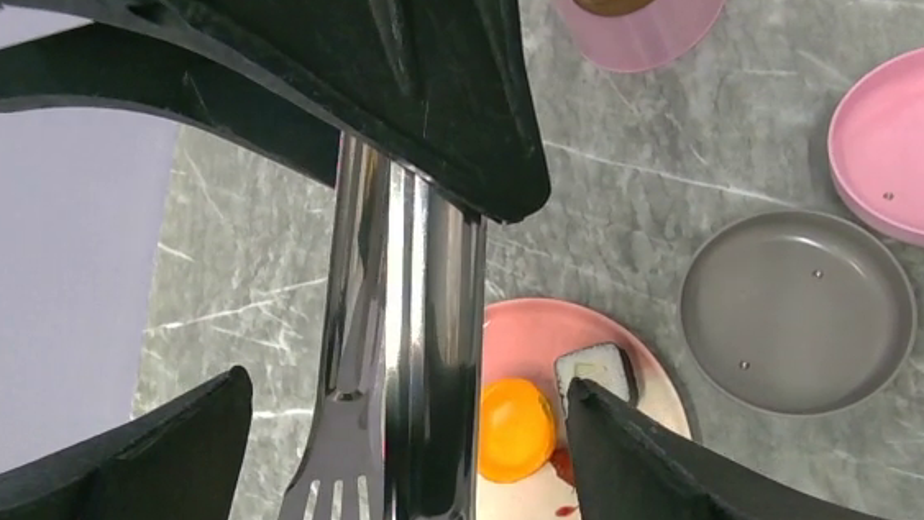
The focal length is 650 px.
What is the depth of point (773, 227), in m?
0.36
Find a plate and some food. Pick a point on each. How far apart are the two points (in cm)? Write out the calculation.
Plate: at (798, 309), depth ≈ 35.0 cm
Food: at (517, 424), depth ≈ 39.0 cm
Offset across the image ≈ 16.4 cm
Depth offset = 39.0 - 35.0 = 4.0 cm
Distance = √(offset across the image² + depth offset²) = √(16.4² + 4.0²) = 16.9 cm
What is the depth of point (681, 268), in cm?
39.2
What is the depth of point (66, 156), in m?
0.59
